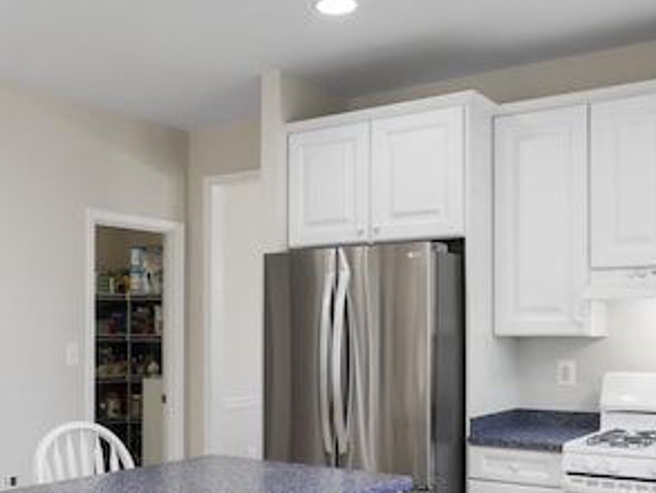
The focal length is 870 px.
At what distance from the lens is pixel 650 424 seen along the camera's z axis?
12.6 ft

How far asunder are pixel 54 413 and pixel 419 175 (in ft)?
7.60

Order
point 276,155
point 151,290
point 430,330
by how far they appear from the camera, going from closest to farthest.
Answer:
point 430,330 < point 276,155 < point 151,290

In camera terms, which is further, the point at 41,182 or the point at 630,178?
the point at 41,182

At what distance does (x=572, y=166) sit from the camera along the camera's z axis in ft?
13.0

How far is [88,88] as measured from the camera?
15.2ft

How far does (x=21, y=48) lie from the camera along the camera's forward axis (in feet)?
13.1

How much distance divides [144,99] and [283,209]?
110 centimetres

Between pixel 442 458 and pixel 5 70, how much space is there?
279 centimetres

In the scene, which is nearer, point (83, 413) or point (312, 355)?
point (312, 355)

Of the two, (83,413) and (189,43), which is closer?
(189,43)

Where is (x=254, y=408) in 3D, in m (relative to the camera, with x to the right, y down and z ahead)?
(-0.49, 1.08, 5.70)

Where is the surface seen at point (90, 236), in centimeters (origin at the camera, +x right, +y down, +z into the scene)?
(-135, -5, 490)

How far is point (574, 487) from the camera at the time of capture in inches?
136

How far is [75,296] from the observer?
4.78 m

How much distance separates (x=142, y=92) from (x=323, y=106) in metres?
0.97

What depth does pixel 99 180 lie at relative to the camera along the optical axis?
4.99 metres

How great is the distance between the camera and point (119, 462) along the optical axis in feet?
11.2

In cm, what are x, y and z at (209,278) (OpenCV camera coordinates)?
(-74, 21, 537)

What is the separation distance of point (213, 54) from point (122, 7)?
0.66m

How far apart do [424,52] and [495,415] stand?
1717 millimetres

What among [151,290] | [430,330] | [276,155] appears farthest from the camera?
[151,290]

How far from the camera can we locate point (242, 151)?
5376mm
